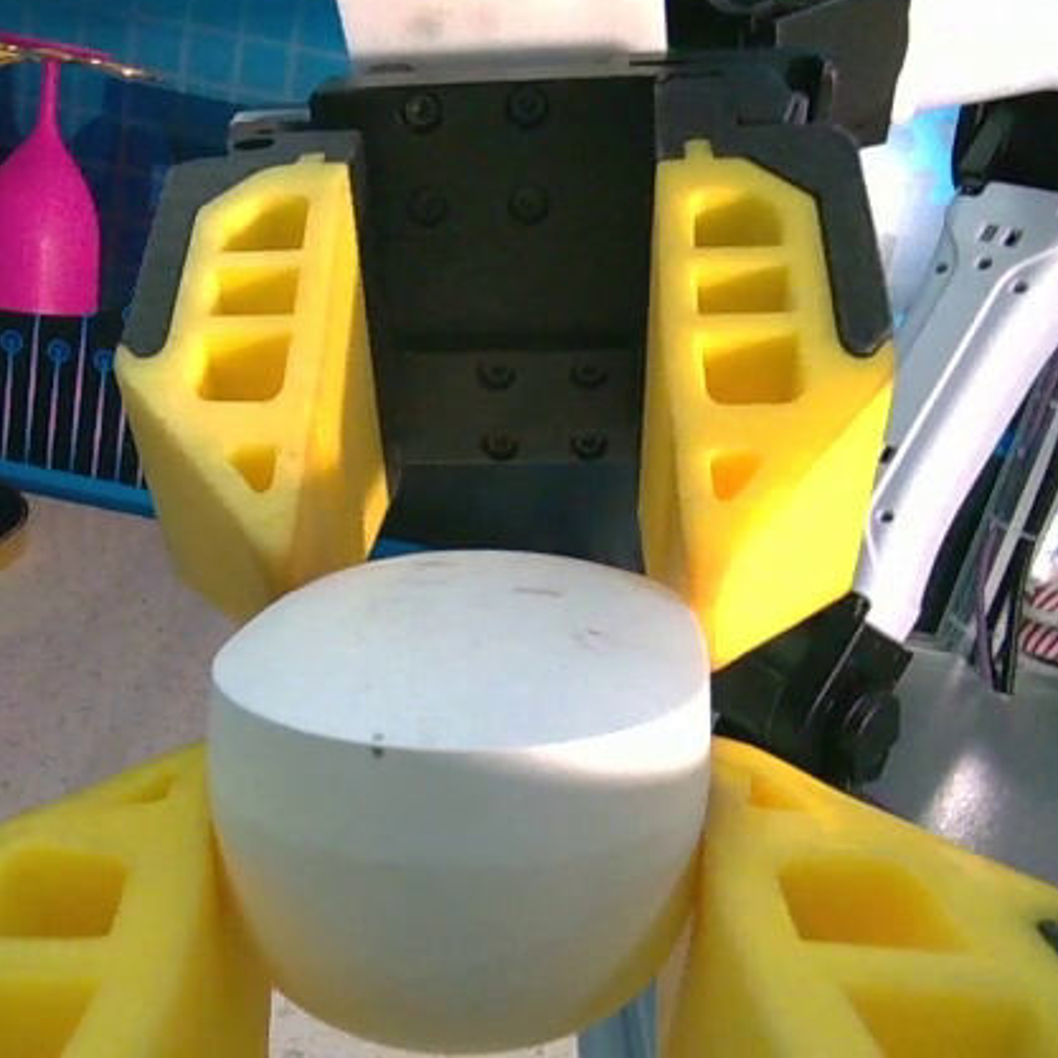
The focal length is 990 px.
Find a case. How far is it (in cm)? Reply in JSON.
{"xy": [460, 780], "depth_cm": 6.2}
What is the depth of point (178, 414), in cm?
11.2
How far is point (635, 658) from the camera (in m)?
0.078
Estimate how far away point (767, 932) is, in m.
0.061
